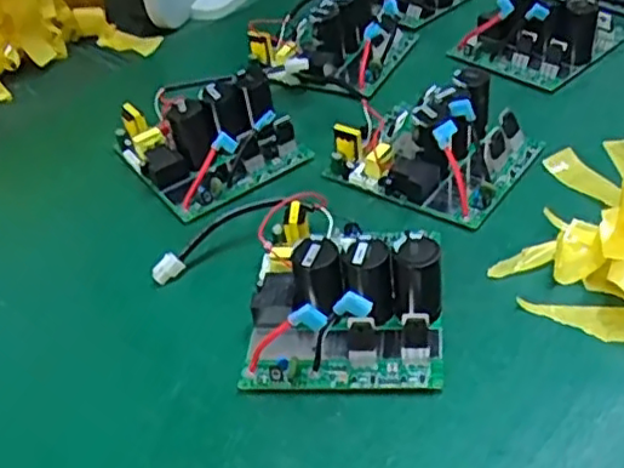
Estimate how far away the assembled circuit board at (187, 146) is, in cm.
61.1
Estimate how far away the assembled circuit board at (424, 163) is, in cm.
57.7
